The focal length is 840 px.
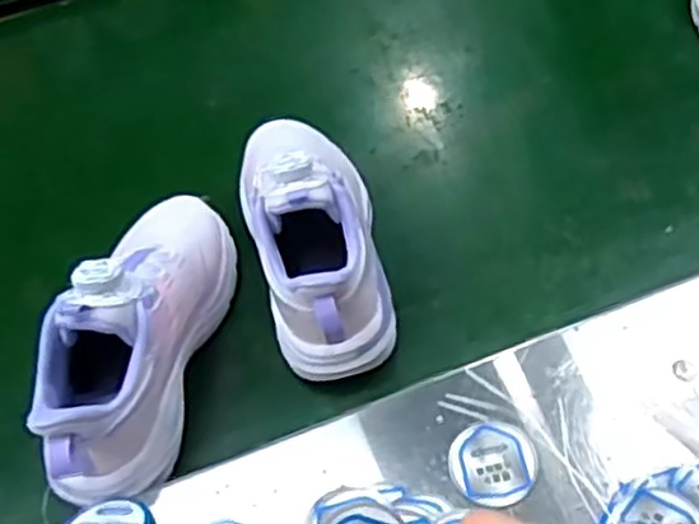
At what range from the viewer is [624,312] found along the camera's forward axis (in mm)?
521

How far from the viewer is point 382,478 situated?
480 mm

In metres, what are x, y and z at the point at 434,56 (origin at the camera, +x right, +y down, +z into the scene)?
(0.076, -0.182, 0.735)

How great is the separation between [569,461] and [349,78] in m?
0.40

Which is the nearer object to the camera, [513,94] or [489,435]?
[489,435]

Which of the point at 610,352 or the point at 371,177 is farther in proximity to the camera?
the point at 371,177

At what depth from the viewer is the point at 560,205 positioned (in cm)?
61.5

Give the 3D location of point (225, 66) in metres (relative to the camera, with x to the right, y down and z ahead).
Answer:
(-0.111, -0.177, 0.758)

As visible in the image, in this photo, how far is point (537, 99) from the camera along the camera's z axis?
69.2 cm

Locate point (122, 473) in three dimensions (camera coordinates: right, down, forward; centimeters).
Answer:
(-13.2, 12.3, 50.4)

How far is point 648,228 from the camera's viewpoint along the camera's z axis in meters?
0.59

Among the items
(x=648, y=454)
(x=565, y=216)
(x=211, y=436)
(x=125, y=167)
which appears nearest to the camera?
(x=648, y=454)

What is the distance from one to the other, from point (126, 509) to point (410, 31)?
48.1cm

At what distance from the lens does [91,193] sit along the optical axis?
67.3cm

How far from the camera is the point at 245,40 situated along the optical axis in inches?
30.82

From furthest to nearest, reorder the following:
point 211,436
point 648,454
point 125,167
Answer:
point 125,167
point 211,436
point 648,454

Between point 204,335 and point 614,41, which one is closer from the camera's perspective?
point 204,335

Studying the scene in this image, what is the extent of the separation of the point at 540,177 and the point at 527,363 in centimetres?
18.5

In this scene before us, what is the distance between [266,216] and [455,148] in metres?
0.21

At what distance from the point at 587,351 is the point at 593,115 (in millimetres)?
247

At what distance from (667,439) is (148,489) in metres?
0.30

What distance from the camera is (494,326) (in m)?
0.56

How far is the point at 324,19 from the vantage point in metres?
0.79
